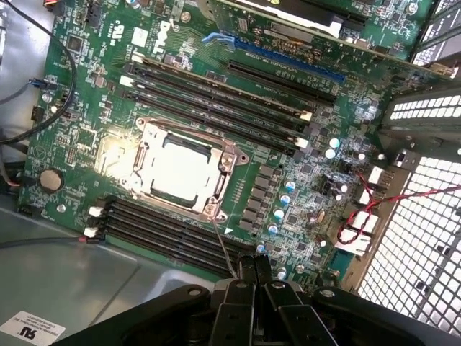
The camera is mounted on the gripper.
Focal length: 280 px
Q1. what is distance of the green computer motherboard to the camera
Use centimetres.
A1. ~23.9 cm

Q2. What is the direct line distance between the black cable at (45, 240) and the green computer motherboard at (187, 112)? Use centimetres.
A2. ~16.5 cm

